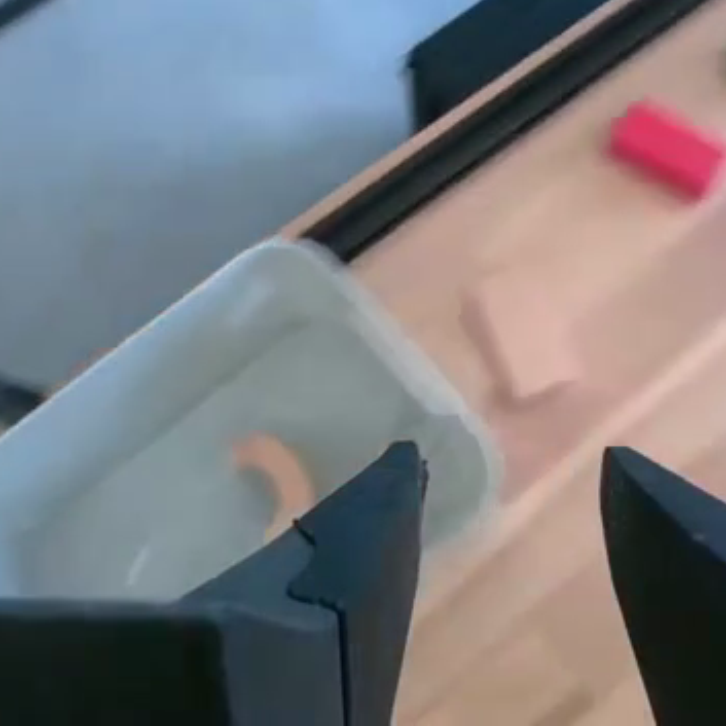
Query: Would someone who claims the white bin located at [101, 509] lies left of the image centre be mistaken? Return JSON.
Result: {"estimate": "no"}
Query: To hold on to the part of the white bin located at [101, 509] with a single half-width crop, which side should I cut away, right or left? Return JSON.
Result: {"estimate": "right"}
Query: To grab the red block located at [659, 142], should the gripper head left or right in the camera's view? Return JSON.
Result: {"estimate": "right"}
